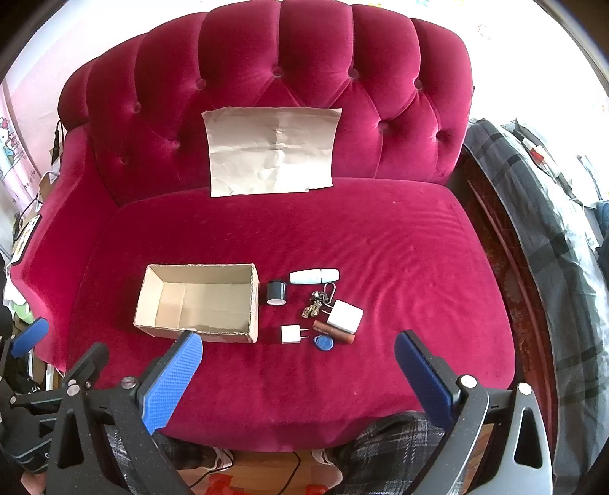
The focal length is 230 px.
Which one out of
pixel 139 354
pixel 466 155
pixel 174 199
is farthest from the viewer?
pixel 466 155

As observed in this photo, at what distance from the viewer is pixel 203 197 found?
0.534 metres

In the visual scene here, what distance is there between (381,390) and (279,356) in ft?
0.586

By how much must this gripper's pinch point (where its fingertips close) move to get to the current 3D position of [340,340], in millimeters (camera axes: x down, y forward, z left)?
(89, 239, -65)

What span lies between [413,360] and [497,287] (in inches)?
21.06

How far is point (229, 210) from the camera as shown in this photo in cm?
50.7

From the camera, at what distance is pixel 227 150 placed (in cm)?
48.8

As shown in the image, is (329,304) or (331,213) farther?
(331,213)

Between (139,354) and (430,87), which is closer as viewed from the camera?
(139,354)

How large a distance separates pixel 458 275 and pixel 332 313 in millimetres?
305

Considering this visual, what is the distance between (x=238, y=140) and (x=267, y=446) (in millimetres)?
610

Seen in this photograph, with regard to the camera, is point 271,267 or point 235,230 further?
point 235,230

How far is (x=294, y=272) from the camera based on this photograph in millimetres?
412

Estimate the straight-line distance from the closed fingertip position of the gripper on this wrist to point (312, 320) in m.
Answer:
0.265

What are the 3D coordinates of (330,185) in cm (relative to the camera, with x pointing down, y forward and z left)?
(-19.3, 54.4, -7.5)

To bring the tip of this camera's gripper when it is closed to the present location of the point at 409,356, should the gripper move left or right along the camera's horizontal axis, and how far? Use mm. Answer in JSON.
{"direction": "right", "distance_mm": 48}

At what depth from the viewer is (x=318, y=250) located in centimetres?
45.4

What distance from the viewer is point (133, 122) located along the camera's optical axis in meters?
0.398

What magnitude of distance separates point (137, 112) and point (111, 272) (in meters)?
0.404

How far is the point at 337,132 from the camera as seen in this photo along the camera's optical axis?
48.3cm

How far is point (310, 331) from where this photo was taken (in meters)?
0.378

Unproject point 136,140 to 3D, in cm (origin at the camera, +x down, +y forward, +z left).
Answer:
(-32.4, 43.3, 42.7)

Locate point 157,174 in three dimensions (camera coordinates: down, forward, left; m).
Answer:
(-0.244, 0.516, 0.389)

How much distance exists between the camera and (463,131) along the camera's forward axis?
460 millimetres

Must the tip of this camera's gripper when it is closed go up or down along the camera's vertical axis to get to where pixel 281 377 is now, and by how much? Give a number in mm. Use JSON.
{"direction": "down", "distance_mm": 141}

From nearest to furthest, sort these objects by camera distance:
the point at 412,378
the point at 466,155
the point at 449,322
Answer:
1. the point at 412,378
2. the point at 449,322
3. the point at 466,155

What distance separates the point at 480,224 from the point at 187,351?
92.6 cm
